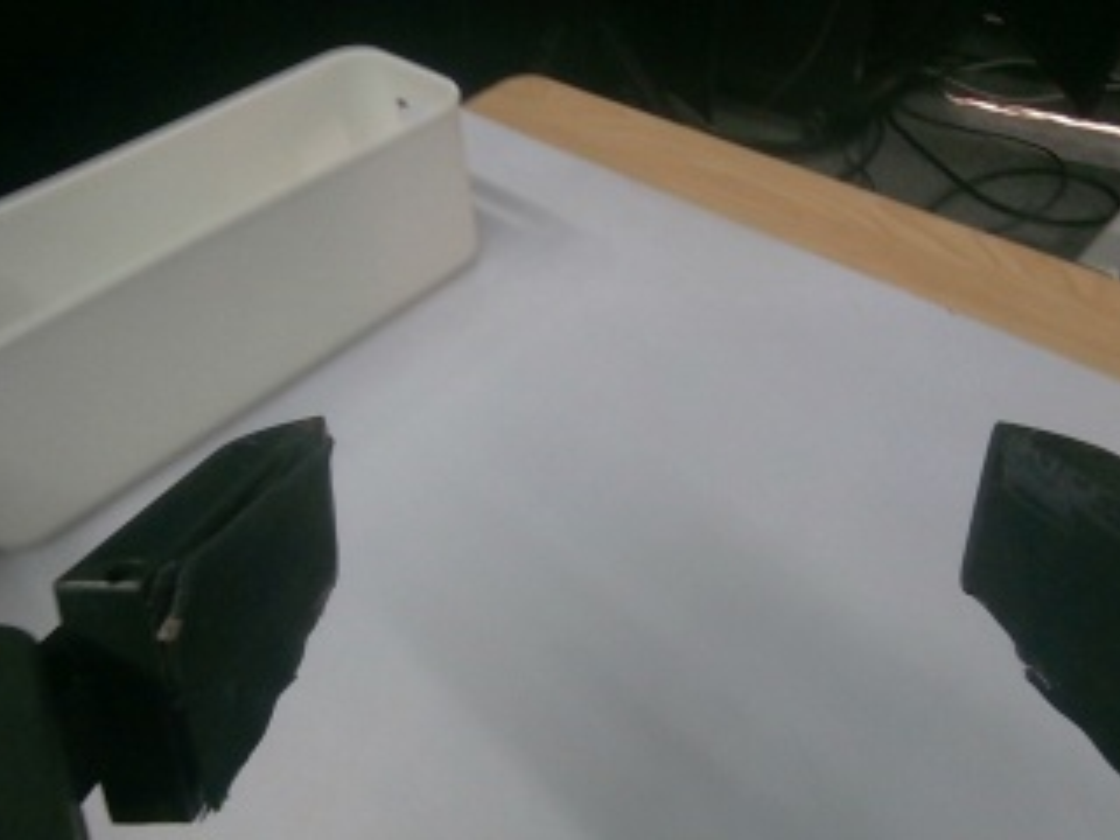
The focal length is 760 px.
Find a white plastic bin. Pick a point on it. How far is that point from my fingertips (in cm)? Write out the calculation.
Where the fingertips would meet: at (632, 463), depth ≈ 11.2 cm
White plastic bin: at (82, 323), depth ≈ 27.8 cm
Ahead = object depth − fingertip depth = 27.8 − 11.2 = 16.6 cm
Right of the fingertips ≈ -18.9 cm
Down from the fingertips ≈ -4.1 cm
Straight-line distance = √(ahead² + right² + down²) = √(16.6² + (-18.9)² + (-4.1)²) = 25.5 cm
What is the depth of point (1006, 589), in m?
0.085
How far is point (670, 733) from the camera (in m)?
0.247
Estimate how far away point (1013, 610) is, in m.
0.084
